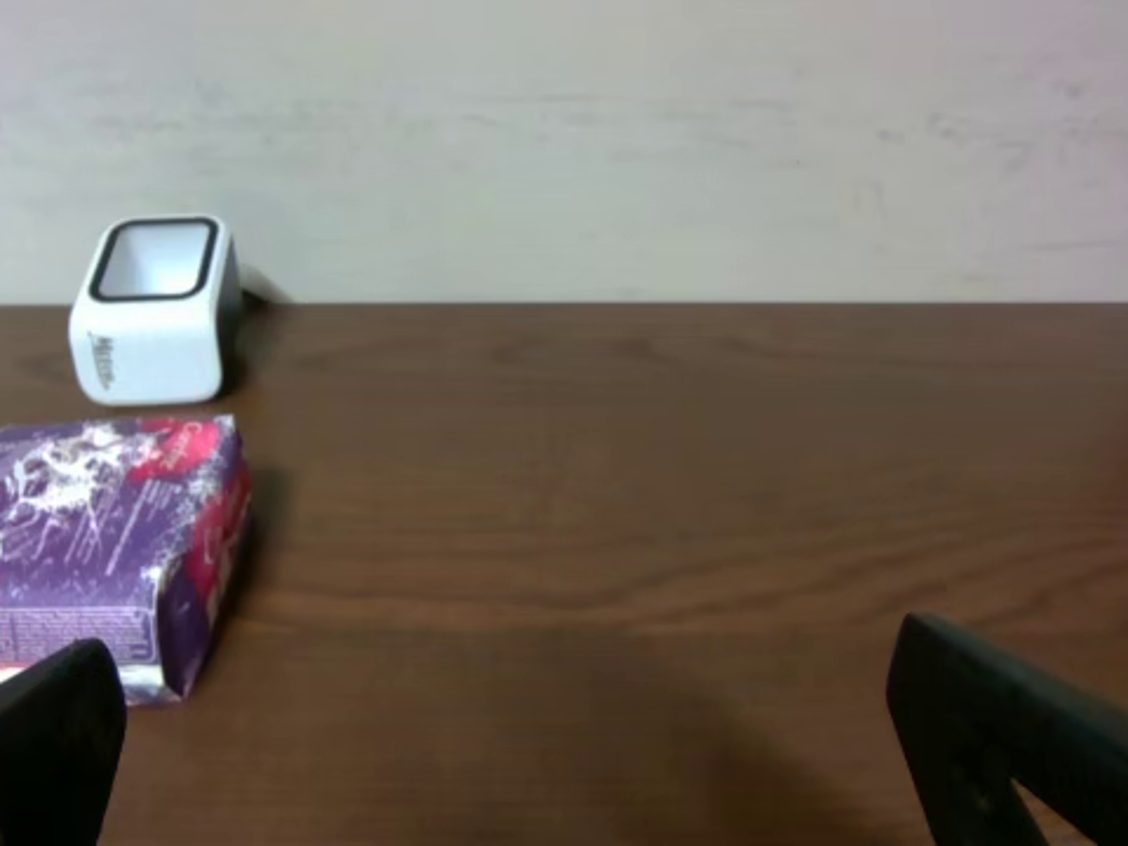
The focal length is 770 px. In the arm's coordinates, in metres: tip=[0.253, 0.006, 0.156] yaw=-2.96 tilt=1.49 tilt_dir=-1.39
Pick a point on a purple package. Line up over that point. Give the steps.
Purple package: pixel (64, 548)
Going straight down, the gripper lands: below the picture
Gap right in the picture ≈ -0.159 m
Gap up in the picture ≈ 0.153 m
Picture right, in the arm's axes = (cos(yaw), sin(yaw)) = (cos(-2.96), sin(-2.96)) = (-0.984, -0.181)
Picture up, in the arm's axes = (-sin(yaw), cos(yaw)) = (0.181, -0.984)
Move = gap right × picture right + gap up × picture up = -0.159 × (-0.984, -0.181) + 0.153 × (0.181, -0.984) = (0.184, -0.122) m
Target = tip + move = (0.253, 0.006) + (0.184, -0.122) = (0.437, -0.116) m
Distance to move = √(0.184² + (-0.122)²) = 0.221 m
Already lined up (within 0.02 m)? 0.221 ≥ 0.02, so no
